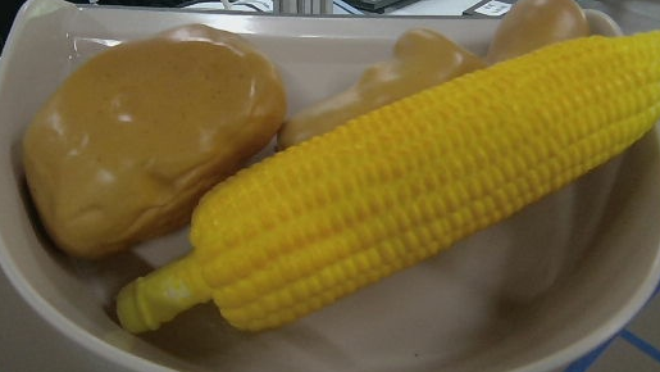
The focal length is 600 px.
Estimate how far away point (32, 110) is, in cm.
21.0
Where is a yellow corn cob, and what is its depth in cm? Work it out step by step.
Pixel: (377, 194)
Edge pixels: (383, 108), (447, 245)
Size in the image = sqrt((447 - 383)^2 + (245 - 108)^2) = 151 px
True size: about 4.3 cm
Distance = focal length * true size / size in the image = 600 * 4.3 / 151 = 17.1 cm
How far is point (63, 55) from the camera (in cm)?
23.5
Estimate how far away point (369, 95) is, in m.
0.199
